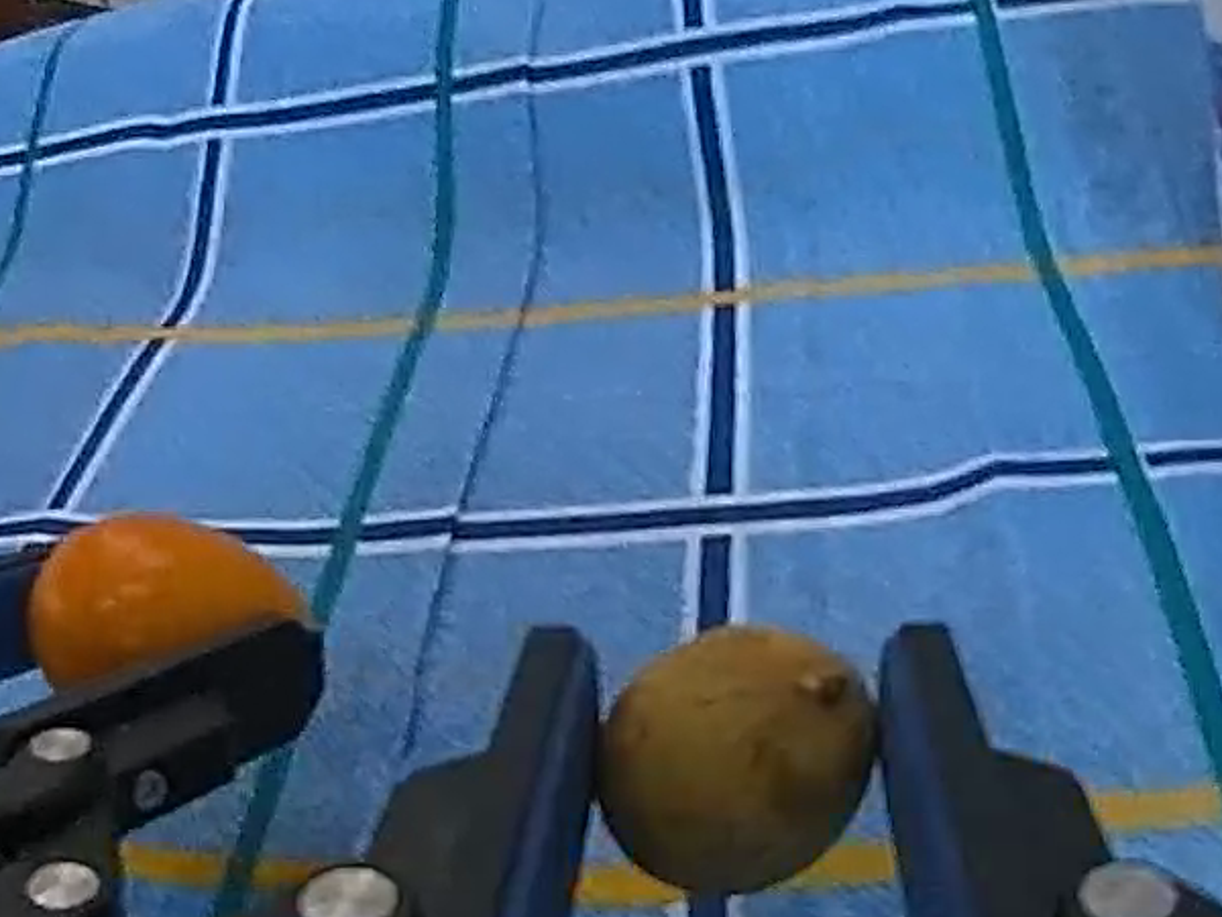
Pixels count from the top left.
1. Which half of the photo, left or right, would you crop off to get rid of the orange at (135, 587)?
left
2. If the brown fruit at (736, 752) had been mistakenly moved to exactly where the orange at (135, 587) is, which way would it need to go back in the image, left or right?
right
